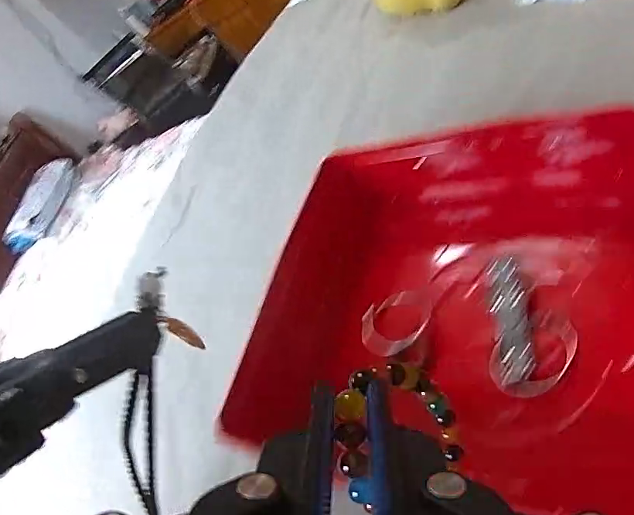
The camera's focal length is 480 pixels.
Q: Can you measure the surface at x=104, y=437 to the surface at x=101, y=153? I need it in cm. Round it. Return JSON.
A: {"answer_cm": 224}
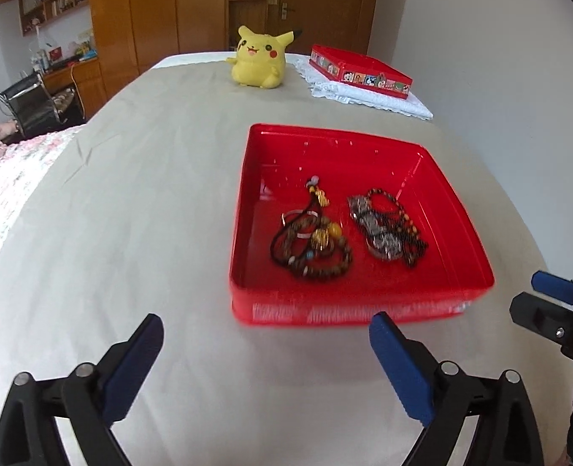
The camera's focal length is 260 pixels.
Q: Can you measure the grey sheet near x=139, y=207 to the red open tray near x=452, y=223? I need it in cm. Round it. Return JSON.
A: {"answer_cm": 39}
